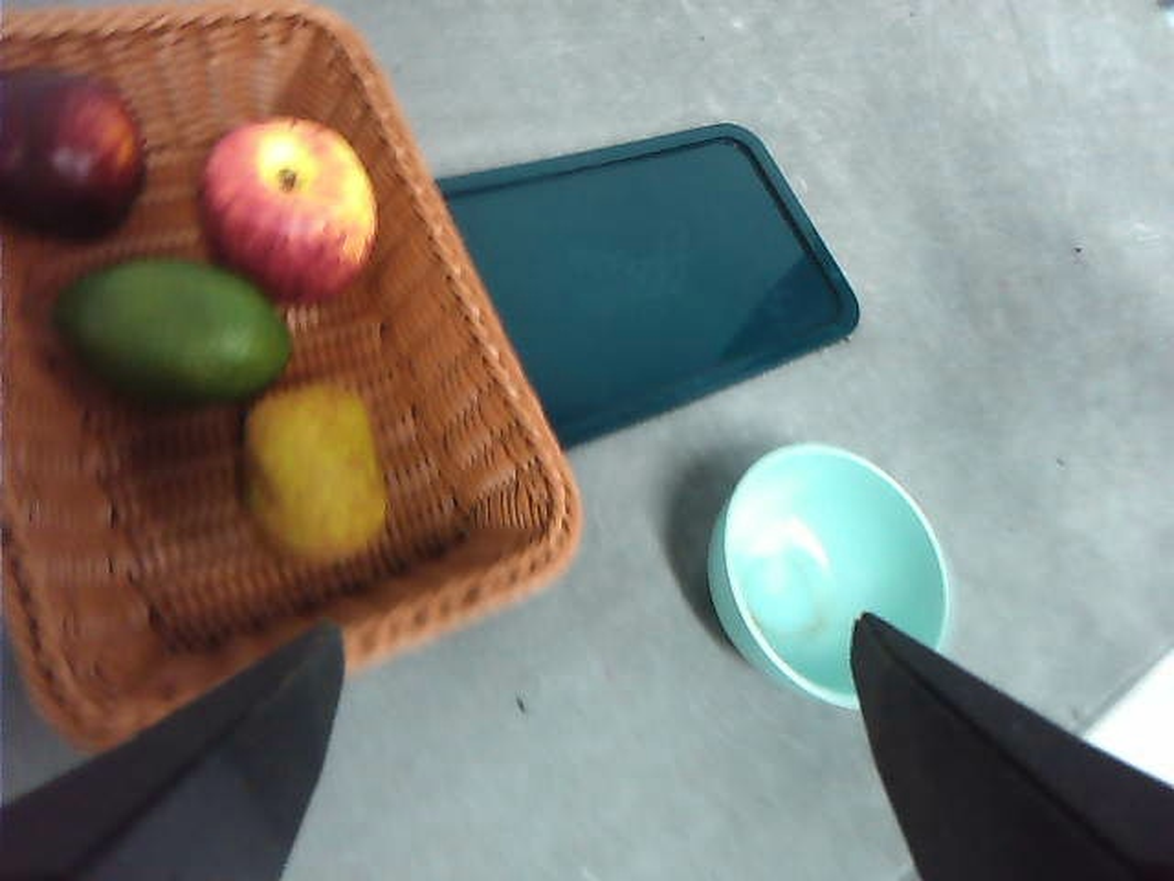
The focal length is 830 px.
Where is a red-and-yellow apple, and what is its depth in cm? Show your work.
Pixel: (288, 206)
Edges: (268, 119), (313, 299)
Apparent span = sqrt((313 - 268)^2 + (299 - 119)^2) = 186 px
Physical span ≈ 7.4 cm
Distance = focal length * physical span / apparent span = 830 * 7.4 / 186 = 33.0 cm
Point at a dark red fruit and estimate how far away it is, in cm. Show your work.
Pixel: (65, 149)
Edges: (71, 74), (71, 234)
Apparent span = 234 - 74 = 160 px
Physical span ≈ 6.3 cm
Distance = focal length * physical span / apparent span = 830 * 6.3 / 160 = 32.7 cm
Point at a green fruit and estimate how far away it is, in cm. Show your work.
Pixel: (171, 333)
Edges: (169, 401), (175, 260)
Apparent span = sqrt((175 - 169)^2 + (401 - 260)^2) = 141 px
Physical span ≈ 5.5 cm
Distance = focal length * physical span / apparent span = 830 * 5.5 / 141 = 32.4 cm
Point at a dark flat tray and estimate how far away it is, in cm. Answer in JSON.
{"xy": [642, 267], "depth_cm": 48.1}
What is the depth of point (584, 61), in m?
0.533
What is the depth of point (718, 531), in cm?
39.4
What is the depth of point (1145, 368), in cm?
61.2
